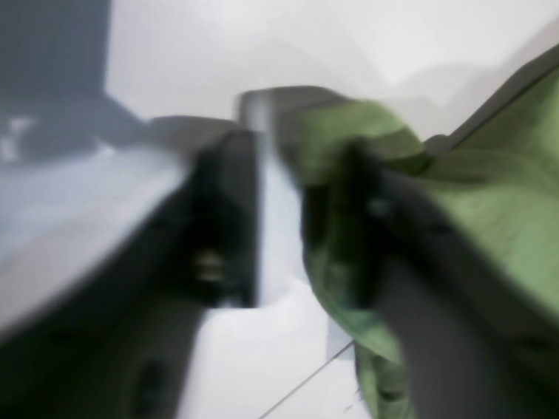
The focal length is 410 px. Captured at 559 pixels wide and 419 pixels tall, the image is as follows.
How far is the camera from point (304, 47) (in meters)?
0.107

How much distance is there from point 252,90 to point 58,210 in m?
0.064

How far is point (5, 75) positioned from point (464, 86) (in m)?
0.126

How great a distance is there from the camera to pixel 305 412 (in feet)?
0.674

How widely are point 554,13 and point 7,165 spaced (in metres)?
0.162

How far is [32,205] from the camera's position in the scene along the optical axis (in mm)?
114

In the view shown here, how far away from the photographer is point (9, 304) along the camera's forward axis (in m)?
0.130

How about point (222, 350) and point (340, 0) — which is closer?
point (340, 0)

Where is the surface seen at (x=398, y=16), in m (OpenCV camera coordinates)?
(0.033, -0.053, 0.107)

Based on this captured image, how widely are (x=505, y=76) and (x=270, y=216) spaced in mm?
88

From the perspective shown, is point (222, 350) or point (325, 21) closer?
point (325, 21)

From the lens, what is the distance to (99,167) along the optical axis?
0.370ft

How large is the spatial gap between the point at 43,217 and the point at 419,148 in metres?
0.112

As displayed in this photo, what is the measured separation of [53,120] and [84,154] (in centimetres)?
1.1

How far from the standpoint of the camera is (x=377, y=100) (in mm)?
119

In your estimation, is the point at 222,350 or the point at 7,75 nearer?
the point at 7,75

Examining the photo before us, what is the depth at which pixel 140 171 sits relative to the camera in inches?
4.57

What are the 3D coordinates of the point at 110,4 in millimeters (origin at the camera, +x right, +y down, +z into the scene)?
(-38, -47, 92)

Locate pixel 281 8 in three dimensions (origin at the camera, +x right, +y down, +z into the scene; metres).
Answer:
(0.001, -0.051, 0.100)

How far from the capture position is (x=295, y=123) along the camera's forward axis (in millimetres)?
110

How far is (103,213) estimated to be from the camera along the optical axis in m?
0.121
